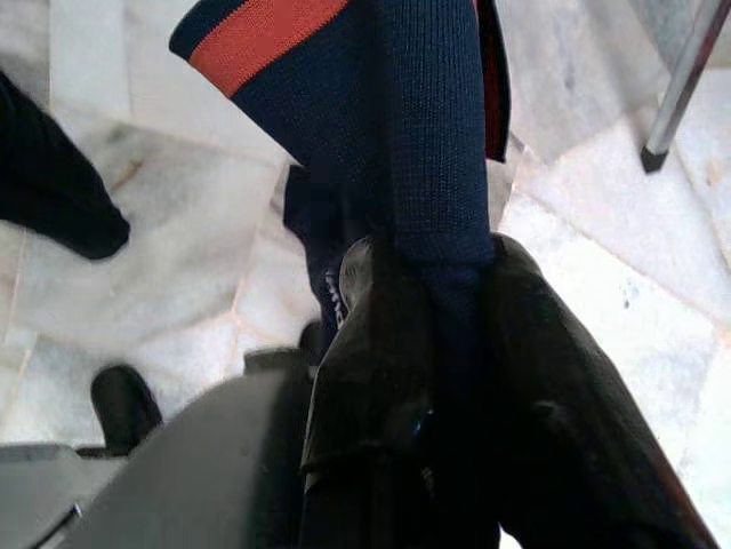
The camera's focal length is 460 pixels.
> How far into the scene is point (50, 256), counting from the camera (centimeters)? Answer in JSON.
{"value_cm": 62.4}
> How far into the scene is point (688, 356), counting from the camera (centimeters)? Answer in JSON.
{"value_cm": 64.2}
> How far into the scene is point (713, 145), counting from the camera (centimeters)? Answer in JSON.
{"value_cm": 65.9}
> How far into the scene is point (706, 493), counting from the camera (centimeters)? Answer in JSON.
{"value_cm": 63.1}
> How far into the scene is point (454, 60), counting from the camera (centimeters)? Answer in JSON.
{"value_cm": 7.8}
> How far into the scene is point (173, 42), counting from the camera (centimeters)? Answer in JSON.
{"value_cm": 11.0}
